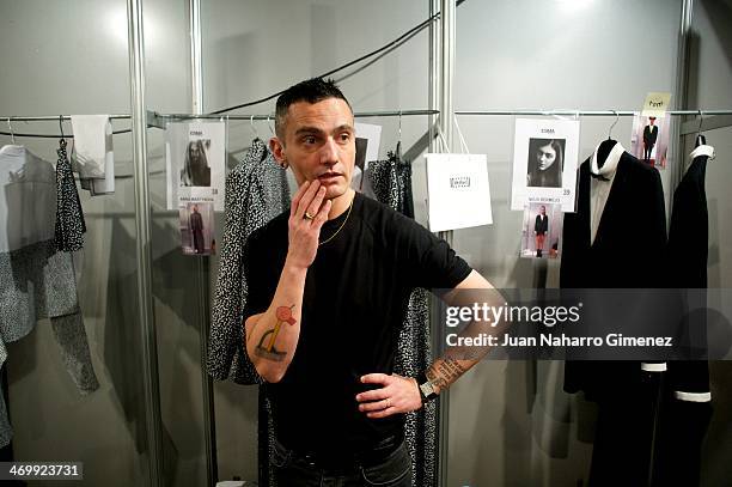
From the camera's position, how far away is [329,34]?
1.44 m

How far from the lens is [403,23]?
142 cm

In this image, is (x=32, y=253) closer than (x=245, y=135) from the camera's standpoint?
Yes

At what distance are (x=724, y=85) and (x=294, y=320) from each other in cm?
164

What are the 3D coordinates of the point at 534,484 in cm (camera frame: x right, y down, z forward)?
(64, 92, 158)

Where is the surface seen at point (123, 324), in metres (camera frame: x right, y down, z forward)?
(-0.91, 0.30, 1.54)

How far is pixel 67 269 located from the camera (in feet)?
4.15

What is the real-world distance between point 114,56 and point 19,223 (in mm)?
662

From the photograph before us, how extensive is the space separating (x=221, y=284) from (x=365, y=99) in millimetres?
796

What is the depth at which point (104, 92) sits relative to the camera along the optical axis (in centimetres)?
145

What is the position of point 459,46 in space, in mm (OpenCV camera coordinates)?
(325, -683, 1428)

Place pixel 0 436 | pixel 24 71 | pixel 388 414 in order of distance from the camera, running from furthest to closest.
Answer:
pixel 24 71
pixel 0 436
pixel 388 414

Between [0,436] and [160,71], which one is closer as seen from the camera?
[0,436]

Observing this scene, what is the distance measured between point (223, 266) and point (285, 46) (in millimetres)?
811

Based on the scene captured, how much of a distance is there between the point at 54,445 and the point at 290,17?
173 centimetres

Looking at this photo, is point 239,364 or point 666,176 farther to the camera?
point 666,176

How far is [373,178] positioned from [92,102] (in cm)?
106

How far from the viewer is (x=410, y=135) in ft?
4.74

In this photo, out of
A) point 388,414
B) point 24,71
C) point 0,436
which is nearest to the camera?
point 388,414

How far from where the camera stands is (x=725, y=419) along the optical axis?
1.41m

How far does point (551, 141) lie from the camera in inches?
46.3

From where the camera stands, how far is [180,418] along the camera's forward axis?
1.58 metres

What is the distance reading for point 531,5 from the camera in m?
1.43
